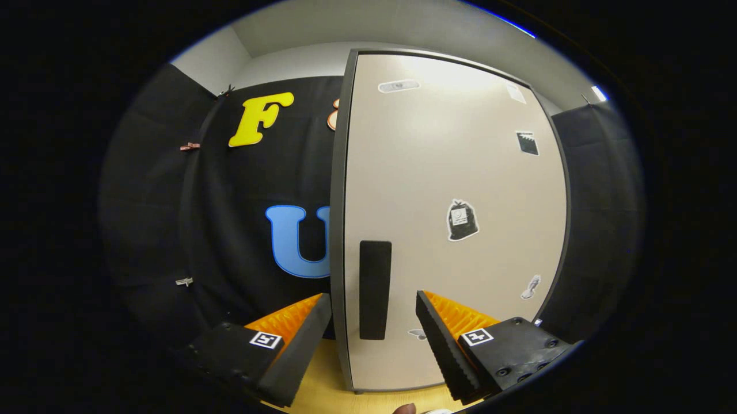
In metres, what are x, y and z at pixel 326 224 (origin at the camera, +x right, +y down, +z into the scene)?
(-0.165, 0.040, 0.643)

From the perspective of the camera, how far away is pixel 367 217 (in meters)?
0.208

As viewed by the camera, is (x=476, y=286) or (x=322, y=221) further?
(x=322, y=221)

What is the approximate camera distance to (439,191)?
0.664 feet

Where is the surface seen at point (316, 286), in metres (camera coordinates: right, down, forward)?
(-0.217, 0.318, 0.655)

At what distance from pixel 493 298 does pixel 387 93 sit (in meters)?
0.355

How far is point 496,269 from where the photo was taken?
0.661ft

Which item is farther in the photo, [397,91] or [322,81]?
[322,81]

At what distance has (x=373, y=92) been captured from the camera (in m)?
0.201

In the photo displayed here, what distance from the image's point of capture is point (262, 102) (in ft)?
1.906

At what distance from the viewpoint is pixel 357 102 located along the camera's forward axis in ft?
0.666

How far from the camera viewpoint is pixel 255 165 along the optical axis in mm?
605

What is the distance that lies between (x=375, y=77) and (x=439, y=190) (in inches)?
7.99

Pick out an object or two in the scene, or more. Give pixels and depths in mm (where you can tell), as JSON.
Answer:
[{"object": "dark vertical handle", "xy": [375, 289]}, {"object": "shoe cabinet door", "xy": [460, 172], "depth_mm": 200}, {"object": "pale wooden floor", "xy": [322, 391]}]

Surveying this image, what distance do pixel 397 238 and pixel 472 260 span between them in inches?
3.95

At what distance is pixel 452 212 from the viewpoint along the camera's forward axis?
202 millimetres

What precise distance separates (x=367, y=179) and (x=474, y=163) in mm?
133
